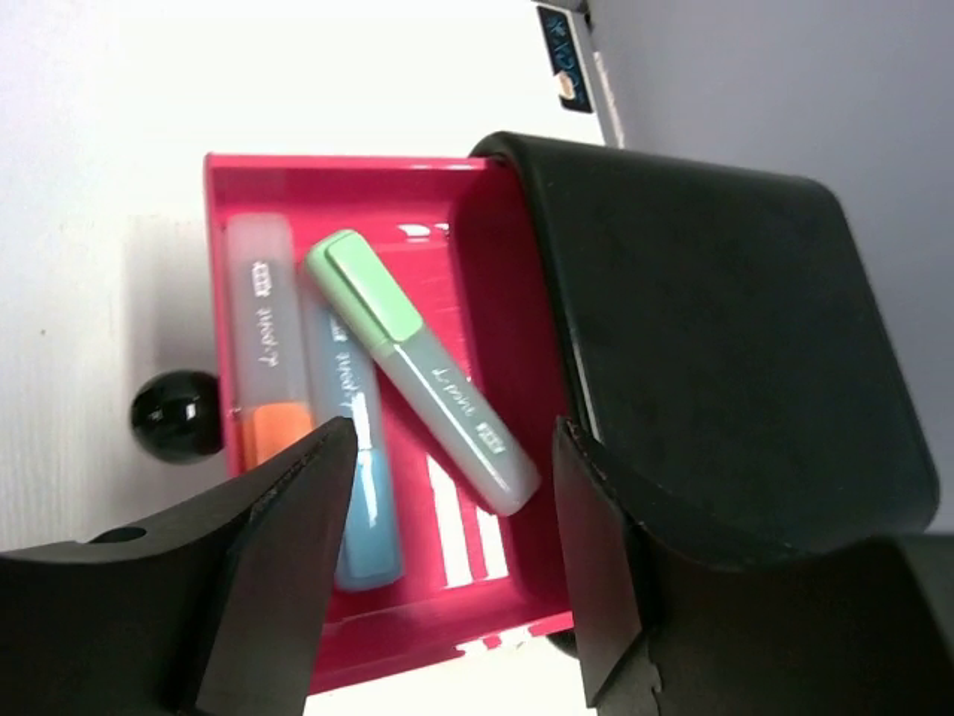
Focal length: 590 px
Query: Please say whether the orange marker at pixel [267, 343] lies to the right of the robot's hand.
Result: Nope
Query: I need the approach-axis distance from the fingertips to the orange marker at pixel [267, 343]. Reply in plain English.
Result: Roughly 0.038 m.
Query: How far must the arm move sideways so the gripper is aligned with the drawer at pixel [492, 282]? Reply in plain English.
Result: 0.012 m to the right, approximately.
Query: If the hand keeps moving straight where it points, how far until the fingertips are level with the green marker at pixel [425, 373]? Reply in plain English.
Result: Roughly 0.045 m.
Query: Is the green marker at pixel [425, 373] left or right of the robot hand? Reply in plain English.
Result: Hmm, left.
Query: Would moving the gripper 0.066 m in its pointing direction leave it still before the drawer?
Result: Yep
